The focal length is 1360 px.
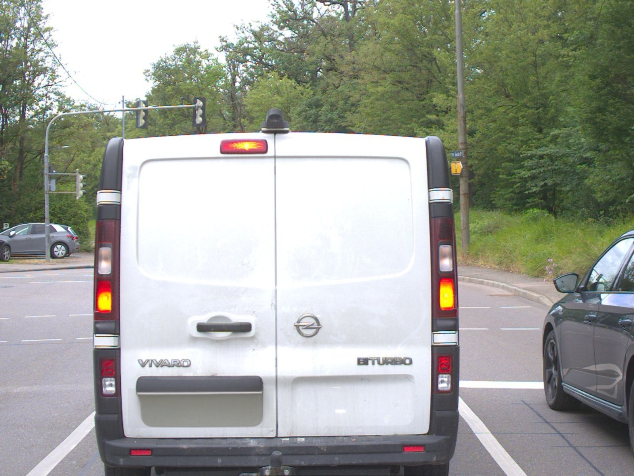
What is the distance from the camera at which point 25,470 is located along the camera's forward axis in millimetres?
8224

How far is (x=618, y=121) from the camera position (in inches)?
1363

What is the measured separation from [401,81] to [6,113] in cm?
1997

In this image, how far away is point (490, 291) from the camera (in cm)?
2695

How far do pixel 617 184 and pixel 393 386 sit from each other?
33.0 m

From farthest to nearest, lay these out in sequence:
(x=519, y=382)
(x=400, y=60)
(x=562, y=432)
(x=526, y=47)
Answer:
1. (x=400, y=60)
2. (x=526, y=47)
3. (x=519, y=382)
4. (x=562, y=432)

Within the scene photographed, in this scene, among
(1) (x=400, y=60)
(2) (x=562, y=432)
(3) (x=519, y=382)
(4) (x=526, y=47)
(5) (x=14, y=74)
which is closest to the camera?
(2) (x=562, y=432)

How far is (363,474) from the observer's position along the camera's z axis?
6474mm

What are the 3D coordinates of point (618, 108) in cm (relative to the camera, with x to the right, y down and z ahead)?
(767, -326, 3448)

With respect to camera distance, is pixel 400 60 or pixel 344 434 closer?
pixel 344 434

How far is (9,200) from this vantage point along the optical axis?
6920 centimetres

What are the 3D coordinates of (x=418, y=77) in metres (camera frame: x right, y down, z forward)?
(5.17, -8.11, 69.16)

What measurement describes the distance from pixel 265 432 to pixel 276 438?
0.19 ft

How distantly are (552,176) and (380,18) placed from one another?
38284mm

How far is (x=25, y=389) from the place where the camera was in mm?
12347

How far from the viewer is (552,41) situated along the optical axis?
4352 centimetres

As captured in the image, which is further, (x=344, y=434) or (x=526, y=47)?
(x=526, y=47)

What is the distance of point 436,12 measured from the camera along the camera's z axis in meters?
67.9

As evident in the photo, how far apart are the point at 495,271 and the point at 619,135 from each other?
538 centimetres

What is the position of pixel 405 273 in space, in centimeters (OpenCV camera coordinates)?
(43, 17, 660)

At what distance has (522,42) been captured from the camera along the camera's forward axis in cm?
4325

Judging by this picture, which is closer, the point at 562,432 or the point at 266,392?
the point at 266,392

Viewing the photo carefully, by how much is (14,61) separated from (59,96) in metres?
2.91
